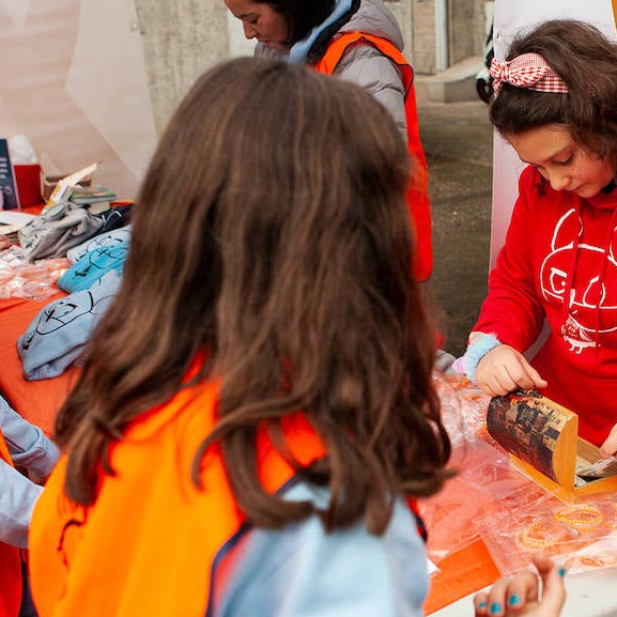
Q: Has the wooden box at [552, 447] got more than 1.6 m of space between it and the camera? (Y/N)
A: N
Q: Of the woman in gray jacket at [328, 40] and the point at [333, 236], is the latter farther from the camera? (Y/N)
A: N
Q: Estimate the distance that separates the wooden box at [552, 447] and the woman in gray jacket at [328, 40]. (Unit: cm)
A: 130.3
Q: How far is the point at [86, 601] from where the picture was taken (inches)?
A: 30.0
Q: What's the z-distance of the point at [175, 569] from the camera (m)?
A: 0.714
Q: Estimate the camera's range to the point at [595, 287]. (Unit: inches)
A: 55.8
